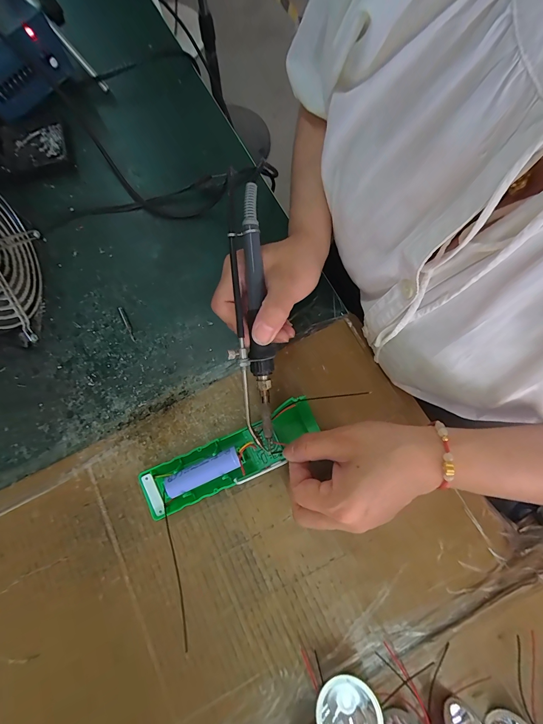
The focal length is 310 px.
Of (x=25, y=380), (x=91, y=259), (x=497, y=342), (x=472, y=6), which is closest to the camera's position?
(x=472, y=6)

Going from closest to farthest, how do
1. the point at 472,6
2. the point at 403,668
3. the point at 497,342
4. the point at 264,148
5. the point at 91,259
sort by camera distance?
the point at 472,6 < the point at 497,342 < the point at 403,668 < the point at 91,259 < the point at 264,148

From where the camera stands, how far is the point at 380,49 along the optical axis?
0.174 meters

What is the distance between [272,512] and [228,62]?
3.708 feet

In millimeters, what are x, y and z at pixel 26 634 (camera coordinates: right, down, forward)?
(-191, 213, 245)

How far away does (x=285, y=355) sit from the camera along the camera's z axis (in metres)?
0.313

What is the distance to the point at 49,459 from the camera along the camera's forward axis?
28.5cm

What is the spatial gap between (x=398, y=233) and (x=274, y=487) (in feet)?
0.749

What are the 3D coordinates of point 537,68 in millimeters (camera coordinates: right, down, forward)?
(116, -128, 137)

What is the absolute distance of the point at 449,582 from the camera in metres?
0.257

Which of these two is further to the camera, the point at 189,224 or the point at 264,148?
the point at 264,148

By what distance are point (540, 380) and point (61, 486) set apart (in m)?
0.366

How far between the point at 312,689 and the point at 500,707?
0.430 ft

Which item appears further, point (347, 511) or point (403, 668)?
point (403, 668)

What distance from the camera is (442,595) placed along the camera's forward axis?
10.00 inches

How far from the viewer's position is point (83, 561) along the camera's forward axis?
0.261 meters

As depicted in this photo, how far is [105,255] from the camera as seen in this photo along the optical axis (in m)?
0.338

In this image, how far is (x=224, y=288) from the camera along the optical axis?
247 millimetres

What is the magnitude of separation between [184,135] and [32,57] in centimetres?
24.8

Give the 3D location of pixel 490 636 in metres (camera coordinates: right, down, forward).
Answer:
(0.164, 0.206, 0.235)

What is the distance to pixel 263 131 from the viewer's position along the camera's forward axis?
113.7cm

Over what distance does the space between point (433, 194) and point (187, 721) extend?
1.340 ft

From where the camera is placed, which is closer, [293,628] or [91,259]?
[293,628]
